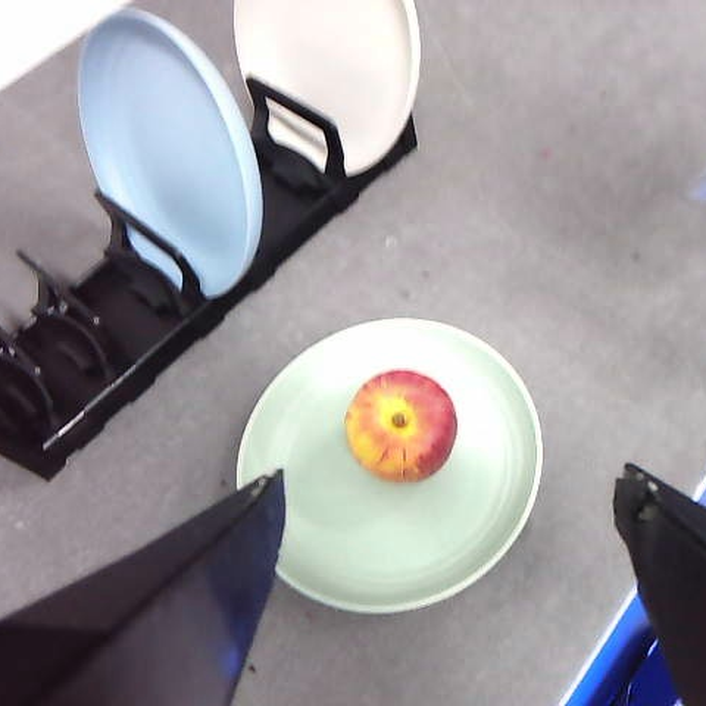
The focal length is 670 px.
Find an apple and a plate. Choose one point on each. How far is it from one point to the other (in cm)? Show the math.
Apple: pixel (400, 424), depth ≈ 40.6 cm
Plate: pixel (340, 546), depth ≈ 43.3 cm
Offset in the image plane ≈ 9.1 cm
Depth offset = 43.3 − 40.6 = 2.7 cm
Distance = √(offset in the image plane² + depth offset²) = √(9.1² + 2.7²) = 9.5 cm
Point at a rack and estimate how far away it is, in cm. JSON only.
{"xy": [105, 315], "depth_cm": 53.5}
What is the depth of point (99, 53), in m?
0.485
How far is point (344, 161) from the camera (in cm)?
55.7
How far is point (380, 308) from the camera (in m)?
0.529
